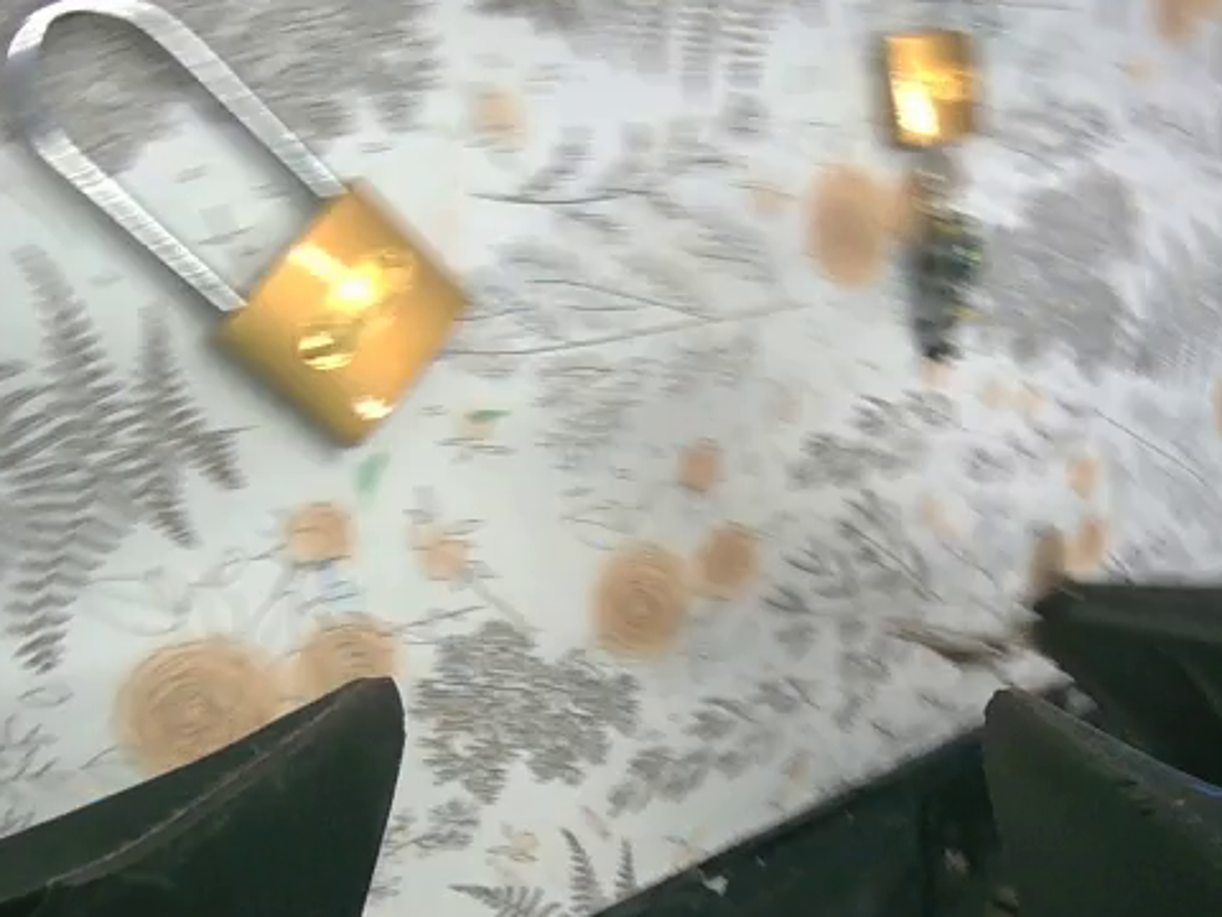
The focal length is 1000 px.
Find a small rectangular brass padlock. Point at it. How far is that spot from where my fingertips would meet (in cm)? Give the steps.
Where the fingertips would meet: pixel (688, 711), depth ≈ 14.9 cm
Small rectangular brass padlock: pixel (930, 64), depth ≈ 39.0 cm
Ahead = object depth - fingertip depth = 39.0 - 14.9 = 24.1 cm
Right of the fingertips ≈ 9.3 cm
Down from the fingertips ≈ -22.5 cm
Total distance = √(ahead² + right² + down²) = √(24.1² + 9.3² + (-22.5)²) = 34.3 cm
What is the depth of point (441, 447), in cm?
30.1
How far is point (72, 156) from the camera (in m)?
0.233
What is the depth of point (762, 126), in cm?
36.0
